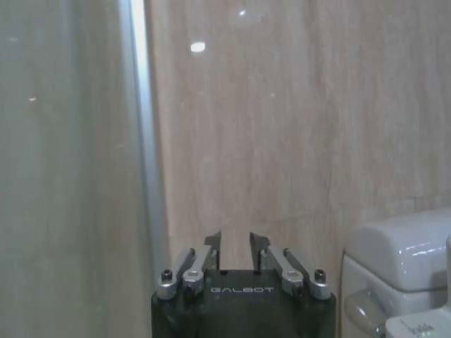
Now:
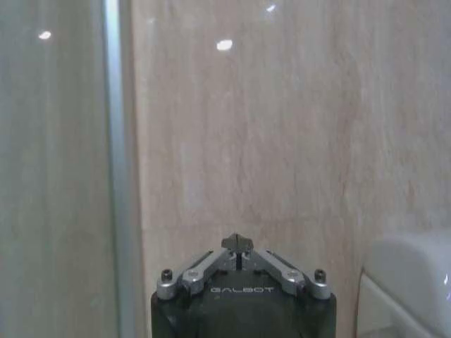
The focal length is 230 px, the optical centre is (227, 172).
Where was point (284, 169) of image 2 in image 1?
[283, 179]
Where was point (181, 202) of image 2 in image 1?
[201, 212]
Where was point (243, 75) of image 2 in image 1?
[249, 105]
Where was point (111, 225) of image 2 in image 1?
[144, 236]
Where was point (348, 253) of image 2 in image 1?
[333, 241]
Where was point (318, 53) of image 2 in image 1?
[306, 87]
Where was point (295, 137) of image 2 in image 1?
[291, 154]
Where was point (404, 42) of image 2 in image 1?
[368, 78]
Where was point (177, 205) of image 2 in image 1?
[198, 215]
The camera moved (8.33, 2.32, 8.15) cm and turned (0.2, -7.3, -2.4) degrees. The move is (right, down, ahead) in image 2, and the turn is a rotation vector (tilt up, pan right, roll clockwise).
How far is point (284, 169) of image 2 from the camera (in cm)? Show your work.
In image 1: (283, 179)
Lens distortion: small
Without the rotation = (283, 179) rotated by (-0.2, 7.3, 2.4) degrees = (315, 183)
Disparity in x = 315 - 284 = 31 px
Pixels from centre = 315 - 227 = 88 px
Depth = (focal length × move right - pixels from centre × move ahead) / disparity = (230 × 8.33 - 88 × 8.15) / 31 = (1915.9 - 717.2) / 31 = 1198.7 / 31 = 38.7 cm
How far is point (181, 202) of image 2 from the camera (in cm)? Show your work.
In image 1: (201, 212)
Lens distortion: small, but non-square pixels can throw off triangulation
Depth ≈ 39.5 cm
